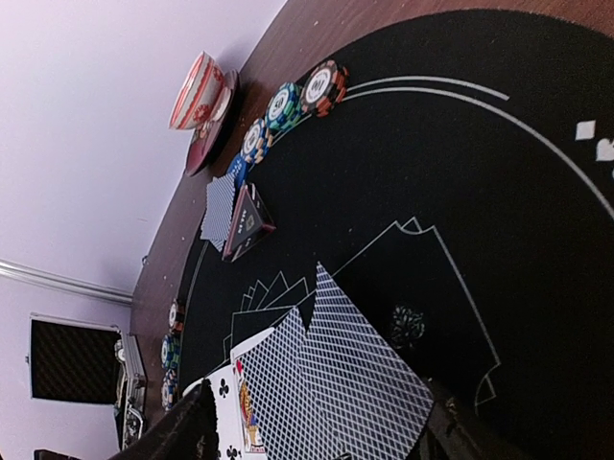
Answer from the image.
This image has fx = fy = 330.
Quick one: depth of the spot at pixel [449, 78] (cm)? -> About 13.0 centimetres from the camera.
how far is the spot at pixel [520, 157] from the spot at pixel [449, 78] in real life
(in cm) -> Just about 5.6 centimetres.
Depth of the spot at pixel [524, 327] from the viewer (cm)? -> It's roughly 8.3 centimetres from the lens.
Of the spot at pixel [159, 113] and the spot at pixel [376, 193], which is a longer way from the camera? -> The spot at pixel [159, 113] sits farther back.
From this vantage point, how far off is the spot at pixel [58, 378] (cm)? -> That's 51.0 centimetres.
